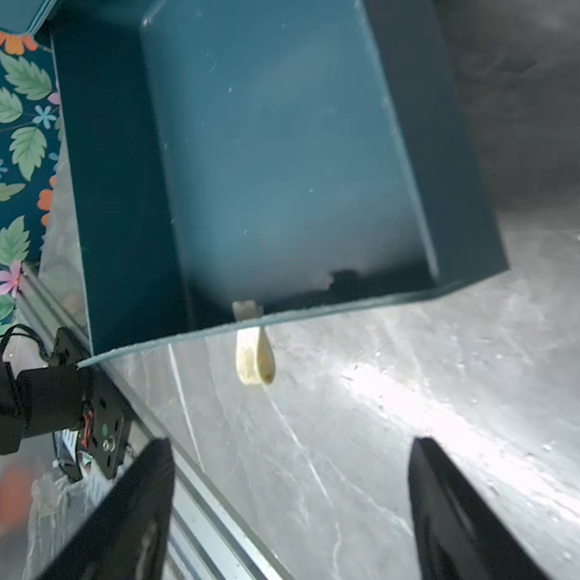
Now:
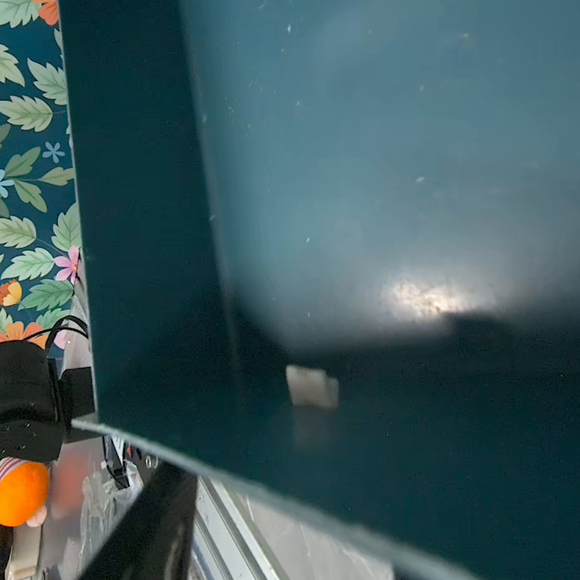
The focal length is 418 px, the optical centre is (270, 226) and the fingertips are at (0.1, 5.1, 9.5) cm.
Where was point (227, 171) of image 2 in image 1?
[185, 192]
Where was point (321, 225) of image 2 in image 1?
[253, 220]
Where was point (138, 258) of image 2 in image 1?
[122, 253]
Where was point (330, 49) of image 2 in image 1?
[257, 99]
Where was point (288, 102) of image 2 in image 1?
[229, 135]
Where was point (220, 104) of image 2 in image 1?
[178, 136]
